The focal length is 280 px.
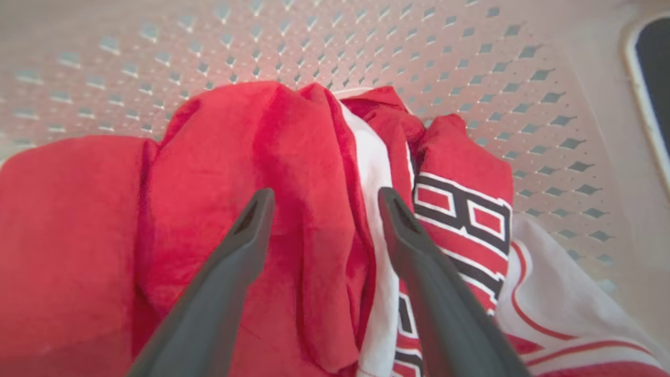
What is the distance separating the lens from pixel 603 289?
13.3 cm

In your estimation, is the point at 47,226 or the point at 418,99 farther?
the point at 418,99

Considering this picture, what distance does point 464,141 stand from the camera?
149mm

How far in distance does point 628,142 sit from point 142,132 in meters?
0.231

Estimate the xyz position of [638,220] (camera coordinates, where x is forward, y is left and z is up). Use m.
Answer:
(0.118, -0.136, -0.014)

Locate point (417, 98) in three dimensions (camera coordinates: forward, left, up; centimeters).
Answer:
(18.7, -5.6, 6.2)

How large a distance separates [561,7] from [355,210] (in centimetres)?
12.1

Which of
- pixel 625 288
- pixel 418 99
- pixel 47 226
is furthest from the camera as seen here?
pixel 418 99

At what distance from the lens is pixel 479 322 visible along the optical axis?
5.6 centimetres

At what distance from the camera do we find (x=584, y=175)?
0.131 m

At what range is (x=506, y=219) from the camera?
127mm

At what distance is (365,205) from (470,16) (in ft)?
0.339

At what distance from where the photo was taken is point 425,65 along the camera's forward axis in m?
0.163

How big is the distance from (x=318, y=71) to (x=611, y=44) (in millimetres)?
135

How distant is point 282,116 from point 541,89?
128 millimetres

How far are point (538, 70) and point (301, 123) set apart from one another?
0.116 m

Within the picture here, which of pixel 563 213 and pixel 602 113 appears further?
pixel 563 213

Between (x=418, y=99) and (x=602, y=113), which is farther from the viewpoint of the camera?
(x=418, y=99)

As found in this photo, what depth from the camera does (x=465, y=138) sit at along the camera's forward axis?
0.153m

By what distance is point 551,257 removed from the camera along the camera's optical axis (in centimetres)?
15.4

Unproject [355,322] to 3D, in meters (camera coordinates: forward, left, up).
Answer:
(0.127, -0.009, -0.060)

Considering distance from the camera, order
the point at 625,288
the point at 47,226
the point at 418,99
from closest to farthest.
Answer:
1. the point at 47,226
2. the point at 625,288
3. the point at 418,99

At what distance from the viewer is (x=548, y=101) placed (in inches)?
5.13
